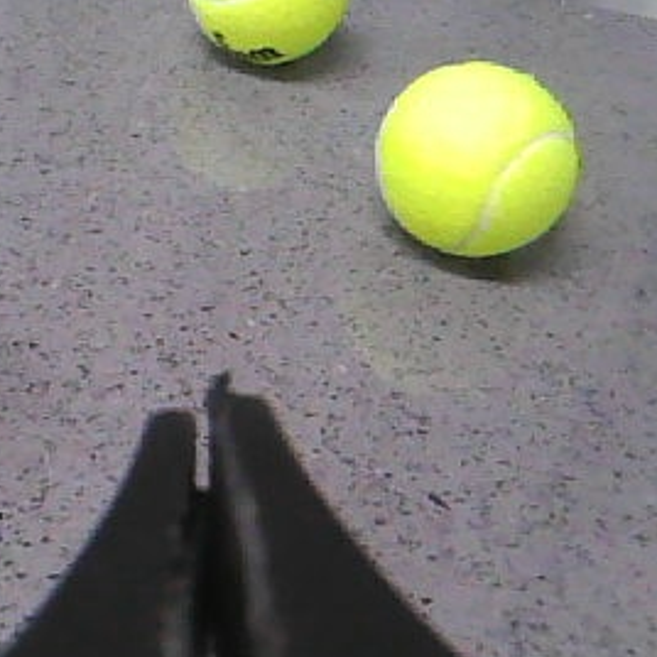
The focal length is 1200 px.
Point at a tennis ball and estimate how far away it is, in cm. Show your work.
Pixel: (476, 148)
Edges: (376, 159), (577, 159)
Apparent span = 577 - 376 = 201 px
True span ≈ 6.6 cm
Distance = focal length · true span / apparent span = 1200 · 6.6 / 201 = 39.4 cm
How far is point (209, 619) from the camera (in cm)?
9.1
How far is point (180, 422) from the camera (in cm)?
10.7
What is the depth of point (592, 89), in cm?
54.9
